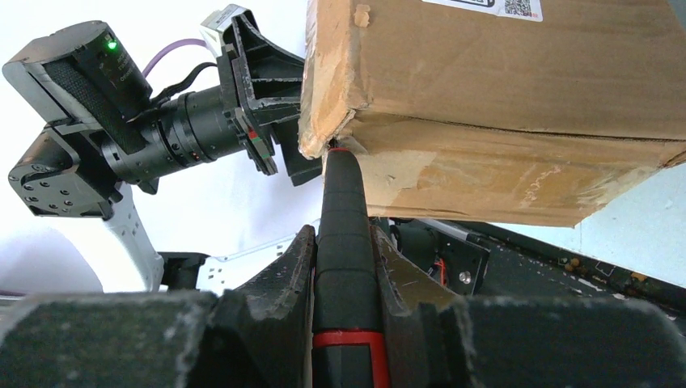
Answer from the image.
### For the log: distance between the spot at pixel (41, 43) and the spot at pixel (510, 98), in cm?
Roughly 29.1 centimetres

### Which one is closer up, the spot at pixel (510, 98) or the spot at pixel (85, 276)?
The spot at pixel (510, 98)

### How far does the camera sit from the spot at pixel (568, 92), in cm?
Roughly 16.2 centimetres

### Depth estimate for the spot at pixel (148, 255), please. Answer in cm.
Roughly 40.4 centimetres

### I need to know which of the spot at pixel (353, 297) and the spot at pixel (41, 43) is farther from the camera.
The spot at pixel (41, 43)

